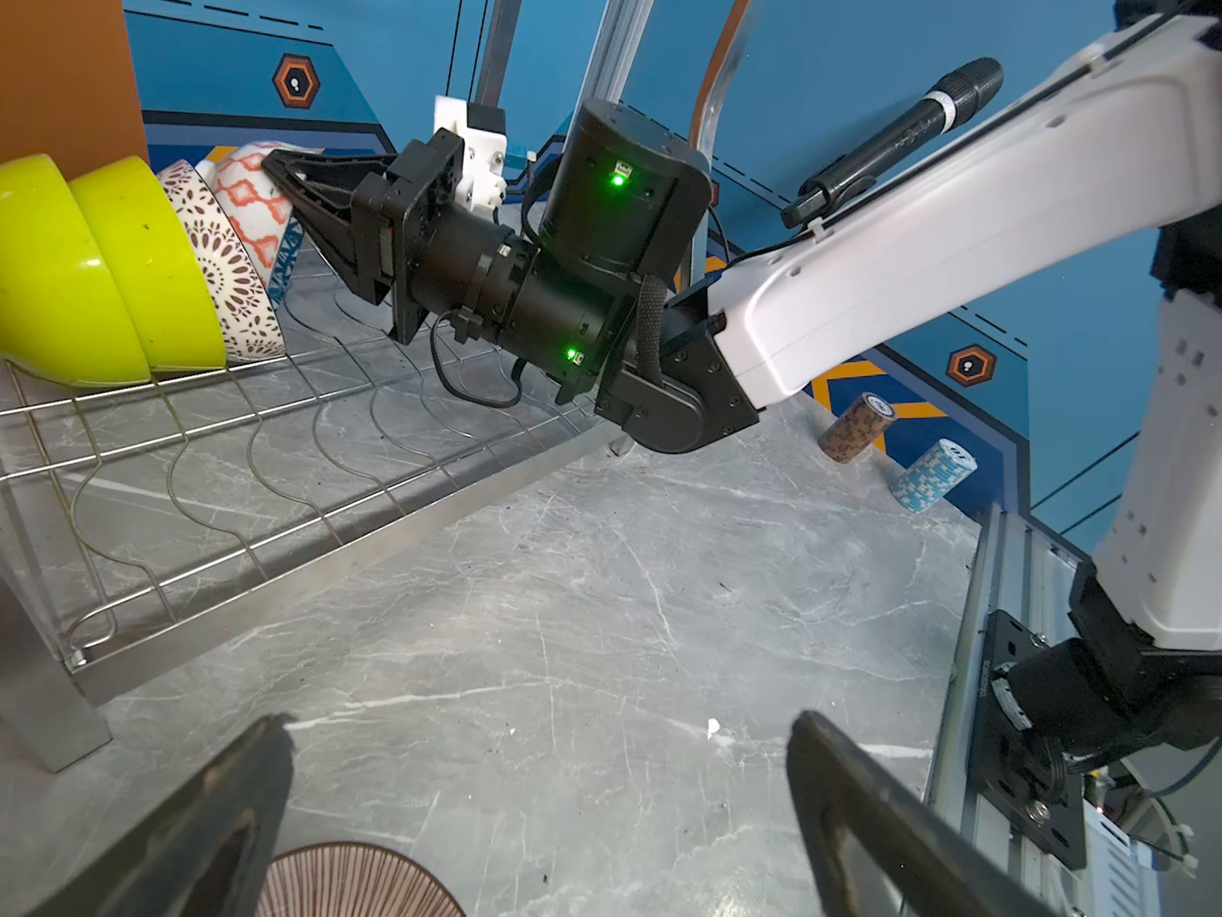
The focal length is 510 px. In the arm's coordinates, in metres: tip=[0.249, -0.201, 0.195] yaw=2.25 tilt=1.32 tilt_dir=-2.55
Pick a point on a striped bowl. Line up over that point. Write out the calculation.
Striped bowl: pixel (360, 882)
Going straight down, the gripper lands at: (427, 884)
Offset right in the picture ≈ -0.021 m
Offset up in the picture ≈ 0.001 m
Picture right, in the arm's axes = (cos(yaw), sin(yaw)) = (cos(2.25), sin(2.25)) = (-0.628, 0.778)
Picture up, in the arm's axes = (-sin(yaw), cos(yaw)) = (-0.778, -0.628)
Move = offset right × picture right + offset up × picture up = -0.021 × (-0.628, 0.778) + 0.001 × (-0.778, -0.628) = (0.012, -0.017) m
Target = tip + move = (0.249, -0.201) + (0.012, -0.017) = (0.261, -0.218) m
Length of the move = √(0.012² + (-0.017)²) = 0.021 m
Lined up to begin with (within 0.02 m)? 0.021 ≥ 0.02, so no
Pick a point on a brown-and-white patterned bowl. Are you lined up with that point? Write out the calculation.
Brown-and-white patterned bowl: pixel (224, 269)
Going straight down, the gripper lands at: (427, 884)
Offset right in the picture ≈ -0.157 m
Offset up in the picture ≈ 0.228 m
Picture right, in the arm's axes = (cos(yaw), sin(yaw)) = (cos(2.25), sin(2.25)) = (-0.628, 0.778)
Picture up, in the arm's axes = (-sin(yaw), cos(yaw)) = (-0.778, -0.628)
Move = offset right × picture right + offset up × picture up = -0.157 × (-0.628, 0.778) + 0.228 × (-0.778, -0.628) = (-0.079, -0.265) m
Target = tip + move = (0.249, -0.201) + (-0.079, -0.265) = (0.170, -0.466) m
Length of the move = √((-0.079)² + (-0.265)²) = 0.277 m
Lined up (within 0.02 m)? 0.277 ≥ 0.02, so no
